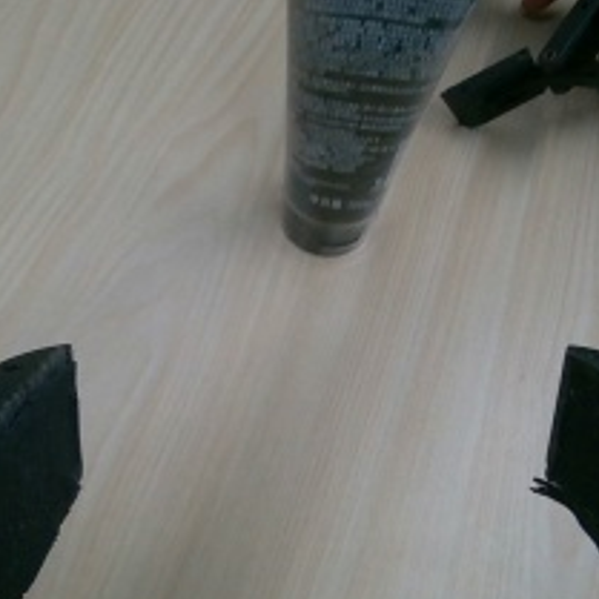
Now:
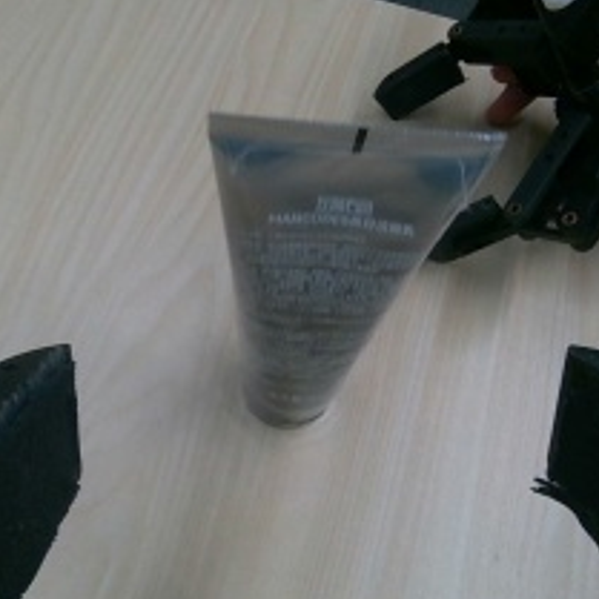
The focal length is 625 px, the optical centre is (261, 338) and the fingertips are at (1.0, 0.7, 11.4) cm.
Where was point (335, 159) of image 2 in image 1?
out of view
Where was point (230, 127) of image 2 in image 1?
out of view
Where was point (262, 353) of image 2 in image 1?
[309, 140]
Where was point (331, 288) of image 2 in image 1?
[381, 44]
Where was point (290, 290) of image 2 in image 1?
[343, 47]
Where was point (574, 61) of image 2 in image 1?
out of view
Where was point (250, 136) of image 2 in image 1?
out of view
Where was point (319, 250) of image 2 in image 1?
out of view
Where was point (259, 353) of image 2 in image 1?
[306, 141]
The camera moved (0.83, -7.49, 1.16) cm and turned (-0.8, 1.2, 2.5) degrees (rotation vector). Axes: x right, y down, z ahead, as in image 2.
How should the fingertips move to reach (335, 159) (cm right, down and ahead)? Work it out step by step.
Same point in image 1: out of view, so can't triangulate
Estimated depth ≈ 13.1 cm
Right of the camera = (x - centre x) × depth / focal length = (335 - 261) × 13.1 / 625 = 1.6 cm
Down from the camera = (y - centre y) × depth / focal length = (159 - 338) × 13.1 / 625 = -3.8 cm
From the fingertips = (right, down, depth) - fingertips = (1.6, -3.8, 13.1) - (1.0, 0.7, 11.4) = (0.6, -4.5, 1.7) cm
Is that point where the fingertips would close? no
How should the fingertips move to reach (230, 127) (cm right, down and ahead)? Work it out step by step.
Same point in image 1: out of view, so can't triangulate
Estimated depth ≈ 12.8 cm
Right of the camera = (x - centre x) × depth / focal length = (230 - 261) × 12.8 / 625 = -0.6 cm
Down from the camera = (y - centre y) × depth / focal length = (127 - 338) × 12.8 / 625 = -4.3 cm
From the fingertips = (right, down, depth) - fingertips = (-0.6, -4.3, 12.8) - (1.0, 0.7, 11.4) = (-1.6, -5.0, 1.4) cm
Is that point where the fingertips would close? no
